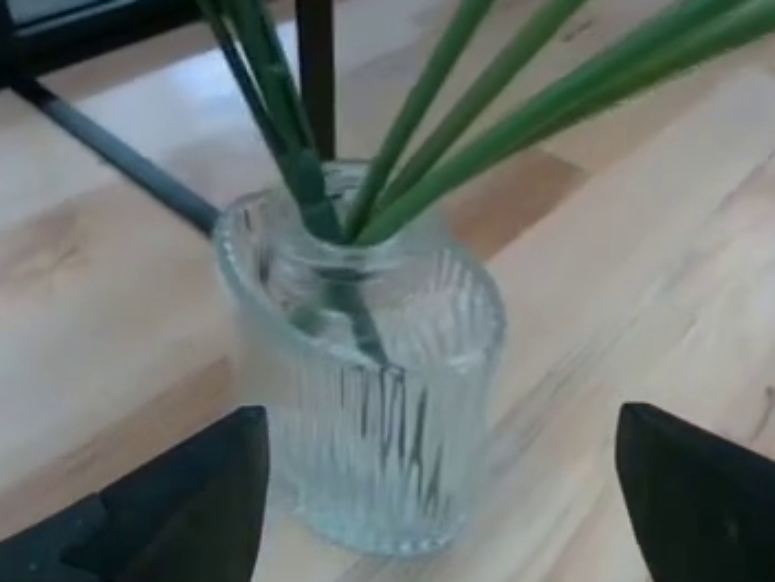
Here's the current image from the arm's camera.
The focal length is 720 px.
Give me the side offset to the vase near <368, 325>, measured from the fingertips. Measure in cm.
left 1.3 cm
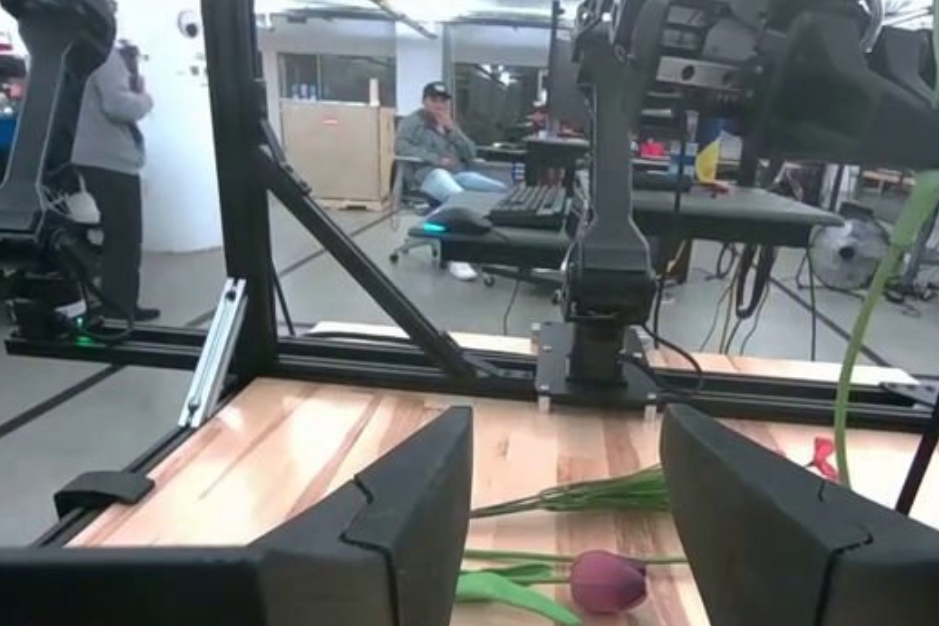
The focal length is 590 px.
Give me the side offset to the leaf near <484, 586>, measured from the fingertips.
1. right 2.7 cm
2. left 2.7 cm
2.
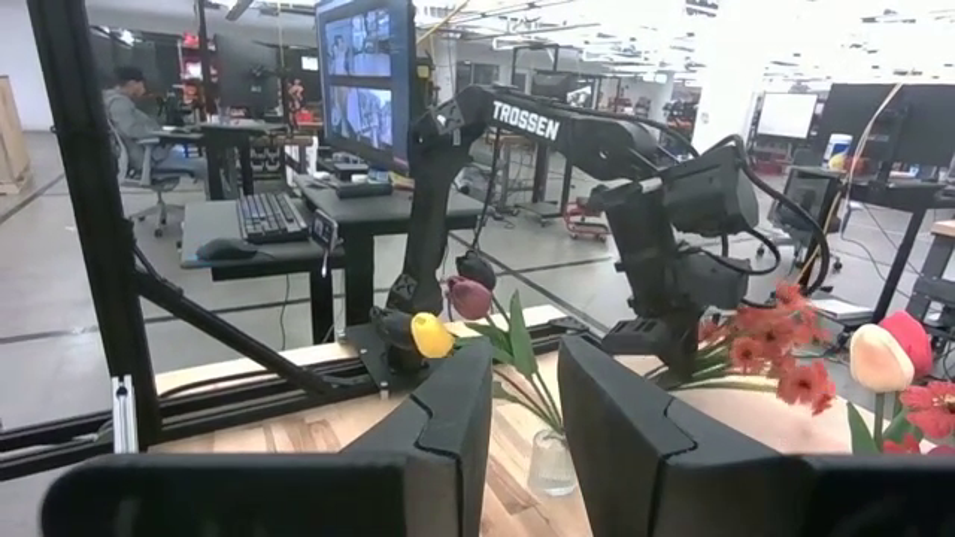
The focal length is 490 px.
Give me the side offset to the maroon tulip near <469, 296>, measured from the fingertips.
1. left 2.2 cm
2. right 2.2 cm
1.
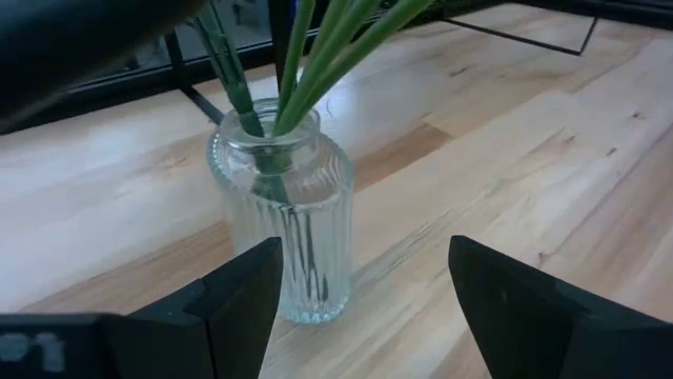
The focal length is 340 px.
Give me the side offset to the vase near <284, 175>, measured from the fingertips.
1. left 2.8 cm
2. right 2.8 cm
1.
